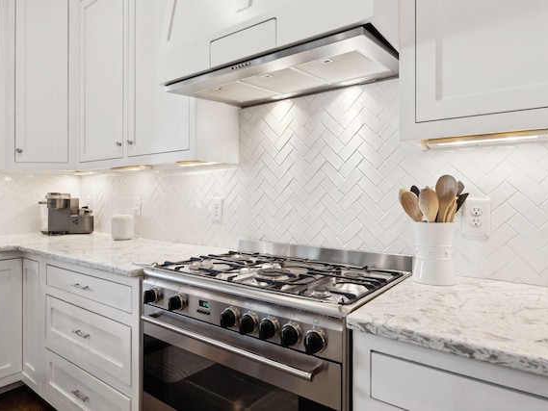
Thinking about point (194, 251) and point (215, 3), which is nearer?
point (215, 3)

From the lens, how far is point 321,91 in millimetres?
1663

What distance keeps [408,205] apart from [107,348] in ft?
4.68

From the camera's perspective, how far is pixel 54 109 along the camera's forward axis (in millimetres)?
2541

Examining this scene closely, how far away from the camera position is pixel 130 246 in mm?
2123

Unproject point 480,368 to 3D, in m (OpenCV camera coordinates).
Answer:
(0.43, 0.34, 0.76)

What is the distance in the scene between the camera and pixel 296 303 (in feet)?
3.36

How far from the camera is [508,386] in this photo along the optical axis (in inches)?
28.7

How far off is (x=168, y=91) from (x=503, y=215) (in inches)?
56.2

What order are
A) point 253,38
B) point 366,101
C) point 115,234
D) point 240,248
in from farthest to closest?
point 115,234
point 240,248
point 366,101
point 253,38

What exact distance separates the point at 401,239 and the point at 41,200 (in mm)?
2697

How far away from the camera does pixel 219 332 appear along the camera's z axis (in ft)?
4.06

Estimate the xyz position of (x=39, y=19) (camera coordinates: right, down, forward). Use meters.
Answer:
(-1.58, -1.25, 2.51)

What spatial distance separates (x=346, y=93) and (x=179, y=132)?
2.72 ft

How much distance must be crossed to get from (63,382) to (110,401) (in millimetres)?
479

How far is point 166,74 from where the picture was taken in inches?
62.8

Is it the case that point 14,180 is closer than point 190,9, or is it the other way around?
point 190,9

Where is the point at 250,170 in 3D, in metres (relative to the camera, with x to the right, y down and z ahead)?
(-0.12, -0.18, 1.94)

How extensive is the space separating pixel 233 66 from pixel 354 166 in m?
0.64

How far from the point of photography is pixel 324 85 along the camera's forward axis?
157cm

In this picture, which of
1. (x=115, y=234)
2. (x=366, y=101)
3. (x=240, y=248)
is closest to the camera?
(x=366, y=101)

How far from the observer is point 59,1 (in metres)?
2.53

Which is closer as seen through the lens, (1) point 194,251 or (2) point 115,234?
(1) point 194,251
